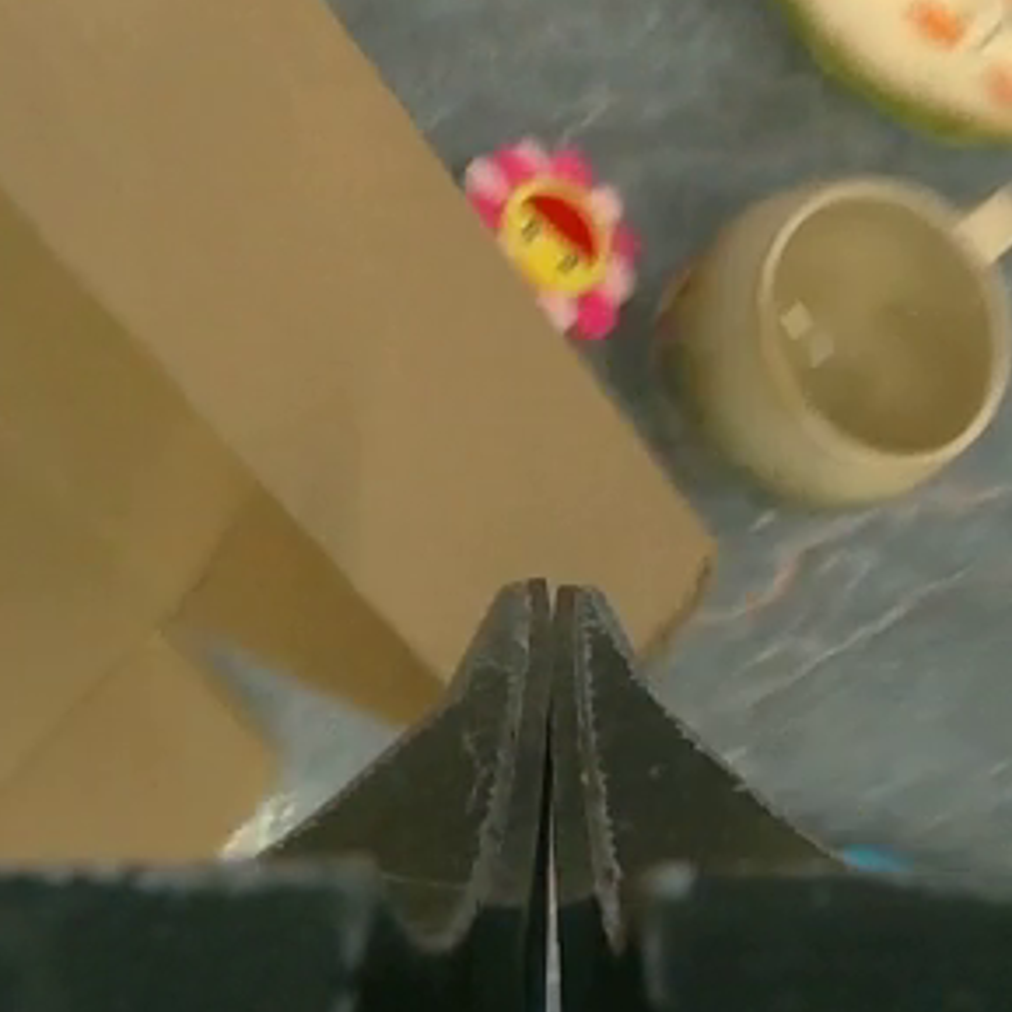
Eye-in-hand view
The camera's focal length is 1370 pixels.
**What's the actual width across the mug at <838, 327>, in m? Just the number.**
0.101

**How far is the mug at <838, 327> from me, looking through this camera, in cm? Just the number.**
45.1

